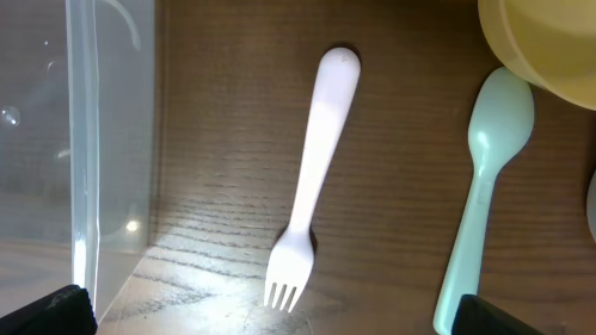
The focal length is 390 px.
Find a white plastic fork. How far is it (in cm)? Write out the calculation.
Location: (290, 261)
Edges: (279, 308), (344, 48)
Apparent span = √((344 - 279)² + (308 - 48)²) = 268 px
Real span ≈ 15.8 cm
Distance = focal length · real span / apparent span = 390 · 15.8 / 268 = 23.0 cm
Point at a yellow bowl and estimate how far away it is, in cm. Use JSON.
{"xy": [566, 16], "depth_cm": 19.6}
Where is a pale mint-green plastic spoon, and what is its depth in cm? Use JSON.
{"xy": [501, 128], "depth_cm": 20.2}
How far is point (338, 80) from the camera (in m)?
0.203
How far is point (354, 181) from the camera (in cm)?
22.1
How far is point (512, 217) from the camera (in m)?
0.220
